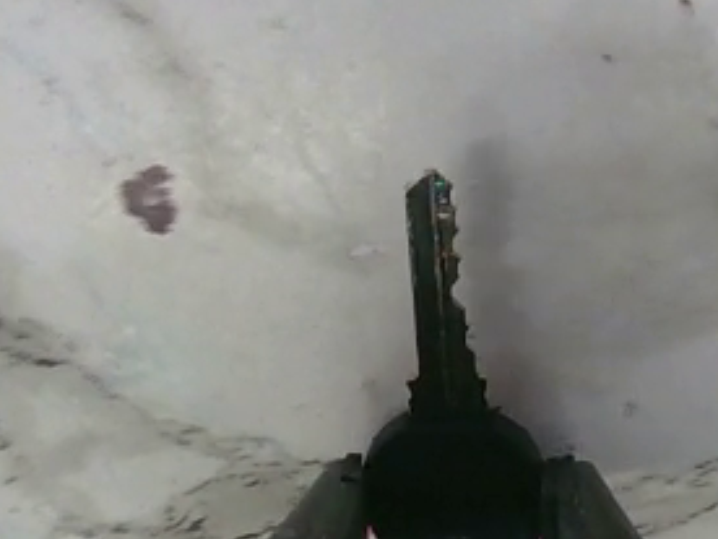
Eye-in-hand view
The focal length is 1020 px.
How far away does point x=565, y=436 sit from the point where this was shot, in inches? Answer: 5.9 in.
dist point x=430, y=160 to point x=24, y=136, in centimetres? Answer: 5.4 cm.
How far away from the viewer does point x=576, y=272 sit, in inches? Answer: 5.4 in.
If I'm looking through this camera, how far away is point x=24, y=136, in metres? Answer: 0.144 m.
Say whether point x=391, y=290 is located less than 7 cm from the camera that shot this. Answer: Nope.
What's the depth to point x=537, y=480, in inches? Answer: 5.5 in.
